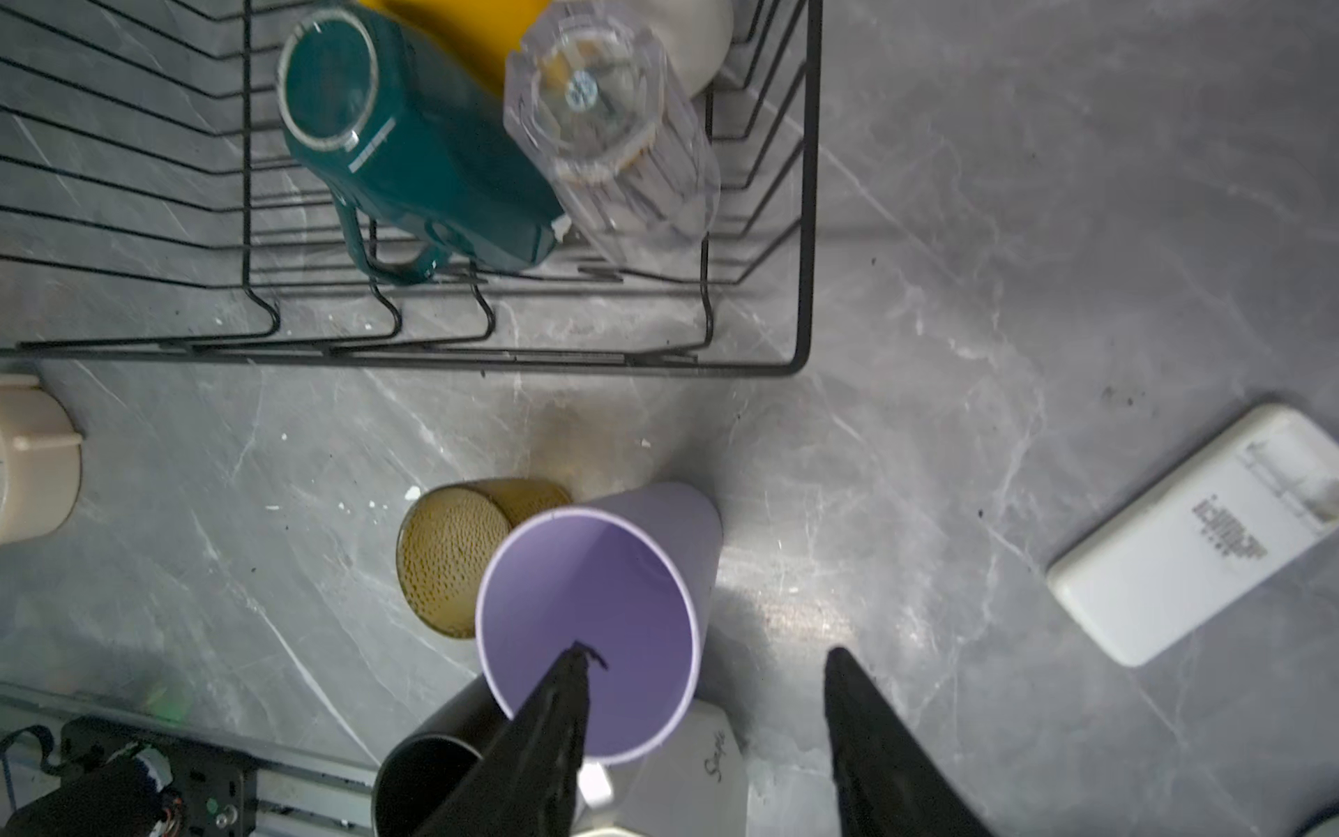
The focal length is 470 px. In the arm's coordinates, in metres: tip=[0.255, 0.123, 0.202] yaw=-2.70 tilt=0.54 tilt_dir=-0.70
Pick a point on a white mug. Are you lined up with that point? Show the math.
White mug: pixel (681, 792)
Spot straight below the gripper: (773, 499)
Error right in the image ≈ -0.036 m
Error up in the image ≈ -0.108 m
Image right, in the arm's axes = (cos(yaw), sin(yaw)) = (cos(-2.70), sin(-2.70)) = (-0.904, -0.427)
Image up, in the arm's axes = (-sin(yaw), cos(yaw)) = (0.427, -0.904)
Move = error right * image right + error up * image up = -0.036 * (-0.904, -0.427) + (-0.108) * (0.427, -0.904) = (-0.014, 0.113) m
Target = tip + move = (0.255, 0.123) + (-0.014, 0.113) = (0.241, 0.236) m
Distance to move = sqrt((-0.014)^2 + 0.113^2) = 0.114 m
Lined up (within 0.02 m)? 0.114 >= 0.02, so no
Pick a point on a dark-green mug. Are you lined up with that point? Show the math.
Dark-green mug: pixel (392, 123)
Spot straight below the gripper: (773, 499)
Error right in the image ≈ -0.127 m
Error up in the image ≈ 0.148 m
Image right, in the arm's axes = (cos(yaw), sin(yaw)) = (cos(-2.70), sin(-2.70)) = (-0.904, -0.427)
Image up, in the arm's axes = (-sin(yaw), cos(yaw)) = (0.427, -0.904)
Move = error right * image right + error up * image up = -0.127 * (-0.904, -0.427) + 0.148 * (0.427, -0.904) = (0.178, -0.080) m
Target = tip + move = (0.255, 0.123) + (0.178, -0.080) = (0.433, 0.043) m
Distance to move = sqrt(0.178^2 + (-0.080)^2) = 0.195 m
Lined up (within 0.02 m)? 0.195 >= 0.02, so no
